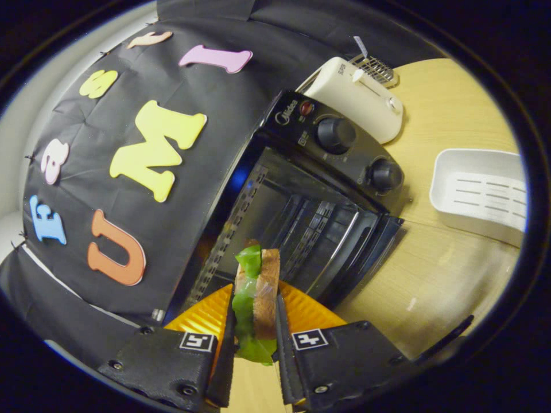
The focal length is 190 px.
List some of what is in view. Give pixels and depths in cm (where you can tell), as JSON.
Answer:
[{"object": "black electric oven", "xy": [313, 189]}, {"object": "table", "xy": [428, 275]}, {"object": "lettuce sandwich", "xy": [255, 292], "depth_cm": 10.6}]

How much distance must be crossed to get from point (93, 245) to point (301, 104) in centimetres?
86.4

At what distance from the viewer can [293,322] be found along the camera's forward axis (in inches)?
3.10

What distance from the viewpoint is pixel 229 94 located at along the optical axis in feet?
1.631

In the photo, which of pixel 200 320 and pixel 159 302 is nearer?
pixel 200 320

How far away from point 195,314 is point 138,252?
631 millimetres

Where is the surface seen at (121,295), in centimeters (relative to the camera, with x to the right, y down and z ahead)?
(-65.0, 44.8, 49.7)

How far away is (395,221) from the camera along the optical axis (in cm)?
16.8

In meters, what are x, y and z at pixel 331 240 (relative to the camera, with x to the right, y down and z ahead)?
(0.073, 0.048, 0.227)

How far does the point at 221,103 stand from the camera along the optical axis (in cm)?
50.0

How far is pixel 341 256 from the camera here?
0.666 ft

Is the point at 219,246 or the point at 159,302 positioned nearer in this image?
the point at 219,246

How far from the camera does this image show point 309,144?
12.5 cm

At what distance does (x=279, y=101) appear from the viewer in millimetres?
106

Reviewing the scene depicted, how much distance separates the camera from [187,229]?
537 millimetres

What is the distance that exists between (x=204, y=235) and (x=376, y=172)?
16.3 centimetres

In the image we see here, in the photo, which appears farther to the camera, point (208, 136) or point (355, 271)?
point (208, 136)

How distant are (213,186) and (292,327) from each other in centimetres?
52.7
